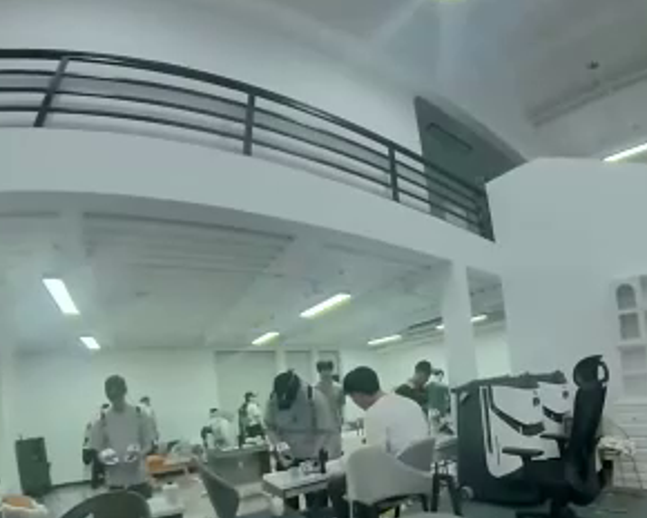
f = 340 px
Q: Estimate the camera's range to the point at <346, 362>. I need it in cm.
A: 759.6
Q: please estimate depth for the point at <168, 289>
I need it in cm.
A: 429.2
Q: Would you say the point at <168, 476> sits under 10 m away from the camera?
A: Yes.
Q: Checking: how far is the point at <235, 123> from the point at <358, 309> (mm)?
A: 3727
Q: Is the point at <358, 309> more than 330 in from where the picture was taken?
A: No.
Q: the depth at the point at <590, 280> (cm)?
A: 299.7
